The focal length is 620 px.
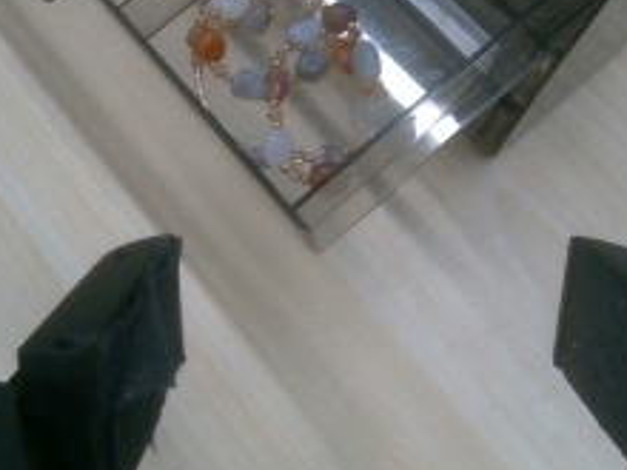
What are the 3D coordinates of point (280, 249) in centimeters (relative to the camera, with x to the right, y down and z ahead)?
(-1.2, 0.5, 22.6)

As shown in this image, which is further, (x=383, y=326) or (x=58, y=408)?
(x=383, y=326)

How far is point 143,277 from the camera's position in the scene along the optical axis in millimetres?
85

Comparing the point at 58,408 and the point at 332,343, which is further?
the point at 332,343

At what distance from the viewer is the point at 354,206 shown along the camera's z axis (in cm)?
14.8

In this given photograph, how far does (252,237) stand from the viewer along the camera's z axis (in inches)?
8.95

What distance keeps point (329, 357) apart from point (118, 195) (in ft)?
0.325

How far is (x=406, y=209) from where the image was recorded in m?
0.229

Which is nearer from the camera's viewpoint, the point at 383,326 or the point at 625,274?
the point at 625,274

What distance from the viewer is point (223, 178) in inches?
9.17

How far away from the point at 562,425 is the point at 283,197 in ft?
0.462

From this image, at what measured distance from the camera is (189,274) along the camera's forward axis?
0.225 metres

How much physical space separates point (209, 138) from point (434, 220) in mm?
90

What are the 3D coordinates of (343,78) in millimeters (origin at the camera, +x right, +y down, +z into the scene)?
(8, -41, 163)

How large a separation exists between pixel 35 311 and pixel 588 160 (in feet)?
0.692

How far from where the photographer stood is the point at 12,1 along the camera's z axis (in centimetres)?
25.3

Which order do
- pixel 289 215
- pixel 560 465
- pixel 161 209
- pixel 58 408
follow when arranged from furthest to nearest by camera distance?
pixel 161 209 → pixel 560 465 → pixel 289 215 → pixel 58 408

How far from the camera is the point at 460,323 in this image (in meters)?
0.219

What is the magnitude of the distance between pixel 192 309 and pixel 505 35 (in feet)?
0.449

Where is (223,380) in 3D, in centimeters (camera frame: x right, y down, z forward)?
(-3.1, 5.1, 21.6)

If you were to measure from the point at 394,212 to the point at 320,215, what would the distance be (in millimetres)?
97

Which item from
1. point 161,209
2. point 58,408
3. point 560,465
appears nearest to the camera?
point 58,408

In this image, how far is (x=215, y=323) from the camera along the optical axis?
8.68 inches
